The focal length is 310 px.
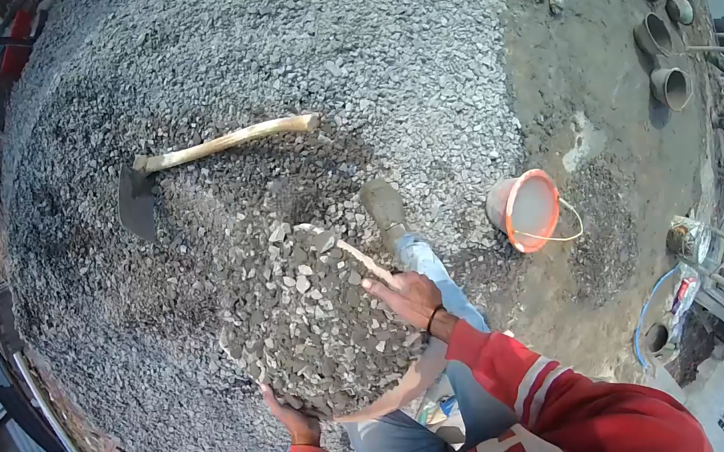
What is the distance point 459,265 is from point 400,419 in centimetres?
78.7

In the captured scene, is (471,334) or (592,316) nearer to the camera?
(471,334)

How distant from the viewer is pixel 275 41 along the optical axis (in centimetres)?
74.7

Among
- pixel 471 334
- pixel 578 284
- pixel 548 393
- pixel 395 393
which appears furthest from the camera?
pixel 578 284

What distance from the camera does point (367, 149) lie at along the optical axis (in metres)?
0.983

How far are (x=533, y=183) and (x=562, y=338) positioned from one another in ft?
4.434

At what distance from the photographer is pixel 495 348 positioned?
1.206 feet

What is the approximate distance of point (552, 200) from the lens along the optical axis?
99.1 centimetres

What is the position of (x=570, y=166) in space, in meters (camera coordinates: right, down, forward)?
(1.056, -0.288, 1.264)

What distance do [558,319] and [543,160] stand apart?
949 millimetres

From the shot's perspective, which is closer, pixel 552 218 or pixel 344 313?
pixel 344 313

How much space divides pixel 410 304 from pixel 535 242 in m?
0.807

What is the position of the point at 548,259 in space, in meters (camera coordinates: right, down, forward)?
(0.967, 0.178, 1.369)

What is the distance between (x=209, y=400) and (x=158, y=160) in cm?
107.2

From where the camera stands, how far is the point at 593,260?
1.274m

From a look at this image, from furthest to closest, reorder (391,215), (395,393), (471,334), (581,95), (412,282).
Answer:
1. (581,95)
2. (391,215)
3. (395,393)
4. (412,282)
5. (471,334)

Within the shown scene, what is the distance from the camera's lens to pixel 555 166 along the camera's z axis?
124.1 centimetres

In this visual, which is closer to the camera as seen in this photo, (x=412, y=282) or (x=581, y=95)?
(x=412, y=282)

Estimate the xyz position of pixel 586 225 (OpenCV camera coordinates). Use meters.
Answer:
(1.142, 0.008, 1.250)

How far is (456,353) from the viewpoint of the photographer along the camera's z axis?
41.4 cm

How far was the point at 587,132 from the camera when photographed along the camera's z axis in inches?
48.58

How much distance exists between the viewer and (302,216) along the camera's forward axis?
3.151 ft

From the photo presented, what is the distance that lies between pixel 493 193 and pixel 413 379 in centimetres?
75.7
